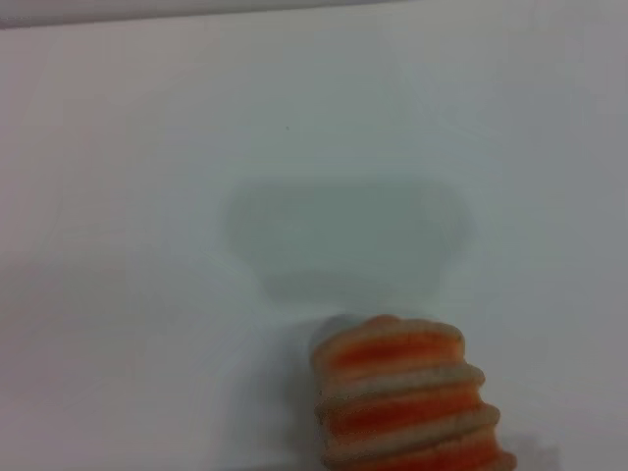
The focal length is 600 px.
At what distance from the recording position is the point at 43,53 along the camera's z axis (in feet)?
1.087

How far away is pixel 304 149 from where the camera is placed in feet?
1.003

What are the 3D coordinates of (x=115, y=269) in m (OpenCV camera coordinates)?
(-0.090, 0.015, 0.283)

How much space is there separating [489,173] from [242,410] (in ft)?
0.533

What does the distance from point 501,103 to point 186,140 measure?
0.540ft

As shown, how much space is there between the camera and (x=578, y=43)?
330 millimetres

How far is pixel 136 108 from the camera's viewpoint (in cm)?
31.6

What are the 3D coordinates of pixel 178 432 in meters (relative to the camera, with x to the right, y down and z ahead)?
(-0.054, 0.082, 0.253)

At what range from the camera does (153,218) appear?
29.3 cm

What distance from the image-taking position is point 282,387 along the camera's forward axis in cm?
26.0

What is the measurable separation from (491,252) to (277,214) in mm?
102

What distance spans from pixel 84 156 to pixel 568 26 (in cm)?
27.0

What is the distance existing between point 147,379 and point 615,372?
0.195m

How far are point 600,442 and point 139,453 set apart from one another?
183 millimetres

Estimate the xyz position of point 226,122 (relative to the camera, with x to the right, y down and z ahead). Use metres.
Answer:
(-0.043, -0.061, 0.313)

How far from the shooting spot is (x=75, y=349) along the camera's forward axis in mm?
269

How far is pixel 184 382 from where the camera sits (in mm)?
261

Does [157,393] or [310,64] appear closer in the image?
[157,393]

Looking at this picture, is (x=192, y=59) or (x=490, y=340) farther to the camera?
(x=192, y=59)

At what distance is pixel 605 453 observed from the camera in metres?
0.230

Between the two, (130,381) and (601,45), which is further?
(601,45)
